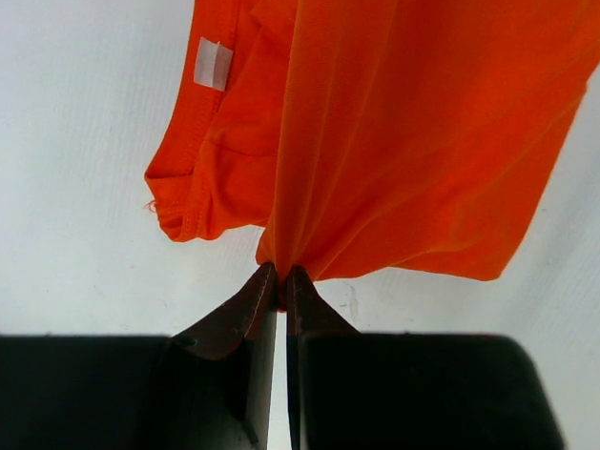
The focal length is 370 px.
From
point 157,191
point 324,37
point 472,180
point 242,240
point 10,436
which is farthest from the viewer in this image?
point 242,240

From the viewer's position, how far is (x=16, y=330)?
0.318 m

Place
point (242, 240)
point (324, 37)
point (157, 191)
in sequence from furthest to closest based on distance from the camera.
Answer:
point (242, 240) > point (157, 191) > point (324, 37)

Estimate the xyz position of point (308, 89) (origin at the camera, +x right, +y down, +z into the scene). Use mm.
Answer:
(3, -47, 129)

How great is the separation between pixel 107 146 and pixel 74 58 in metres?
0.060

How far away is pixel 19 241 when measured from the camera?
0.293 meters

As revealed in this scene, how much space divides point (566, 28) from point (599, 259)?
156 millimetres

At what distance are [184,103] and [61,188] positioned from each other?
4.86 inches

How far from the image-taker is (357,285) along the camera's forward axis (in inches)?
10.97

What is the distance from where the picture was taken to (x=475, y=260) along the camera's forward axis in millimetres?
250

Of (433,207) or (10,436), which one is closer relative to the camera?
(10,436)

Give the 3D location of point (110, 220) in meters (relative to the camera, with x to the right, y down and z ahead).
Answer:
(-0.145, -0.003, 0.282)

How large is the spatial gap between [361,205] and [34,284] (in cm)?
27.6

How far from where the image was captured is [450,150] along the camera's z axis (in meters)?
0.216

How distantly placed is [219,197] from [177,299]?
0.338 ft

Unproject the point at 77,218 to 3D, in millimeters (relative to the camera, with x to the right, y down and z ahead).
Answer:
(-171, -5, 283)

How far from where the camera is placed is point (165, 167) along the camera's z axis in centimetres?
25.0

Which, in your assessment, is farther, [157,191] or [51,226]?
[51,226]

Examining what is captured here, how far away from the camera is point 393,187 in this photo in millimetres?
218

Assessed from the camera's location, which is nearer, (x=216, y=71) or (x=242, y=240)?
(x=216, y=71)

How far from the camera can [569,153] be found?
24.0cm

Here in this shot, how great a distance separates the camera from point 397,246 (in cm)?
23.8

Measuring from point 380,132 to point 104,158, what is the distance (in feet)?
0.644
